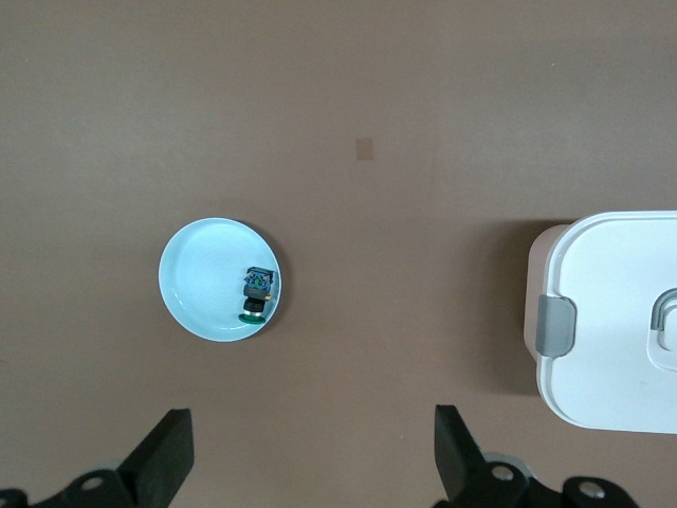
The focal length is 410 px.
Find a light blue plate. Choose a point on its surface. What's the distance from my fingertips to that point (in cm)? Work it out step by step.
Where the fingertips would meet: at (316, 413), depth ≈ 16.4 cm
Light blue plate: at (205, 259), depth ≈ 61.0 cm
Ahead = object depth − fingertip depth = 61.0 − 16.4 = 44.6 cm
Right of the fingertips ≈ -19.2 cm
Down from the fingertips ≈ -6.0 cm
Distance = √(ahead² + right² + down²) = √(44.6² + (-19.2)² + (-6.0)²) = 48.9 cm
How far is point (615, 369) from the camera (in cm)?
42.2
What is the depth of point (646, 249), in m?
0.400
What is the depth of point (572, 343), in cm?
42.2
